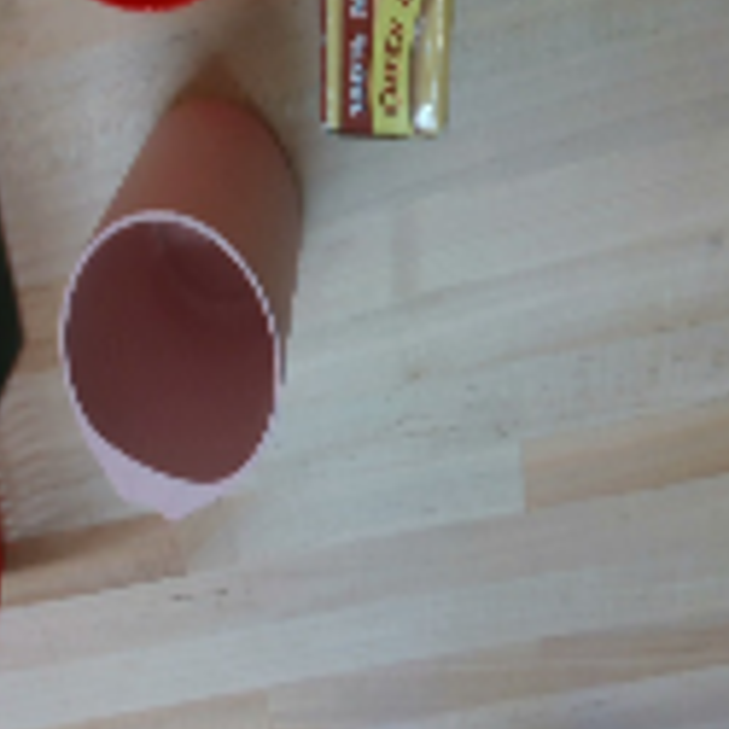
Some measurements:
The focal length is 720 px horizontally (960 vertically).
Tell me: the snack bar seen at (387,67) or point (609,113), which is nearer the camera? the snack bar seen at (387,67)
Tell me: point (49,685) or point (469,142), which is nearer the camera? point (469,142)
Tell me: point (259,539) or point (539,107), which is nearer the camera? point (539,107)
